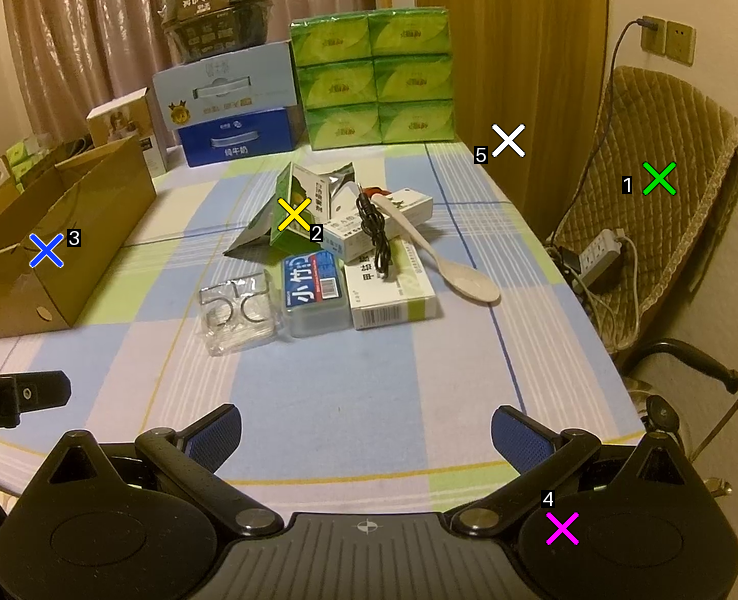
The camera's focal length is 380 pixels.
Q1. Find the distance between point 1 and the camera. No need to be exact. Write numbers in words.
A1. fifty-eight centimetres

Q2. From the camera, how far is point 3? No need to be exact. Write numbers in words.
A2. thirty-two centimetres

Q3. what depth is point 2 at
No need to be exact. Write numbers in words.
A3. thirty-eight centimetres

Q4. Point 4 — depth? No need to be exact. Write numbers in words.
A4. five centimetres

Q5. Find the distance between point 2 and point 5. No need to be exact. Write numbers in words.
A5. seventy-four centimetres

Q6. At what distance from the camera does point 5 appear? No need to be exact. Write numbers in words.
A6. eighty-eight centimetres

